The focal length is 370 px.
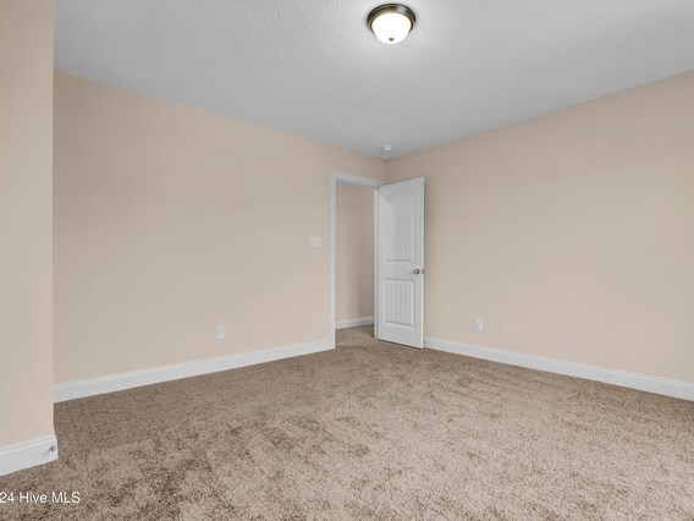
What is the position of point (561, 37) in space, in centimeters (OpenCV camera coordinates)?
(135, -141, 226)

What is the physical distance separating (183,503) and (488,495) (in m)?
1.32

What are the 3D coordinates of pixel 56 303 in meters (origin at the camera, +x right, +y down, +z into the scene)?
(-2.14, 0.32, 2.81)

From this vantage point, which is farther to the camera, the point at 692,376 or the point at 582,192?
the point at 582,192

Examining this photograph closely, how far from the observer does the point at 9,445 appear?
1.87 metres

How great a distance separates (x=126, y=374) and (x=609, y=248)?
419cm

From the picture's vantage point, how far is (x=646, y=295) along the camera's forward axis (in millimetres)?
2866

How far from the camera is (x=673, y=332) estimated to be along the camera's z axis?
108 inches

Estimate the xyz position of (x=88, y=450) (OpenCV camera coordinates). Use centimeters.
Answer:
(-141, 104, 207)

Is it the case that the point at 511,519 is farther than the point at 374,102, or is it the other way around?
the point at 374,102

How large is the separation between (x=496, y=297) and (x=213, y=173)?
10.4 feet

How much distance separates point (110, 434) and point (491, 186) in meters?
3.89

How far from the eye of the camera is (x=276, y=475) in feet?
5.91

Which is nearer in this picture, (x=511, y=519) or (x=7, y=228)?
(x=511, y=519)

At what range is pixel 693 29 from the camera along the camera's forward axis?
2.16 m

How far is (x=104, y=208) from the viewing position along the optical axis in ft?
9.90

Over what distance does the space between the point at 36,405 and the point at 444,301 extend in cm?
368

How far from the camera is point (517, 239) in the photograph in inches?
146

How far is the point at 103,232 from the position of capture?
3.01 metres

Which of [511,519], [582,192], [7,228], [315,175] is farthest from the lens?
[315,175]

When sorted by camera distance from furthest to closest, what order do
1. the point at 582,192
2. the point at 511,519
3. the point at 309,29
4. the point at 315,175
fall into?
the point at 315,175, the point at 582,192, the point at 309,29, the point at 511,519

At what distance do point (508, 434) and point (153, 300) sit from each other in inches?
116

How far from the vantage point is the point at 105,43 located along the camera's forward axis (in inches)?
96.4
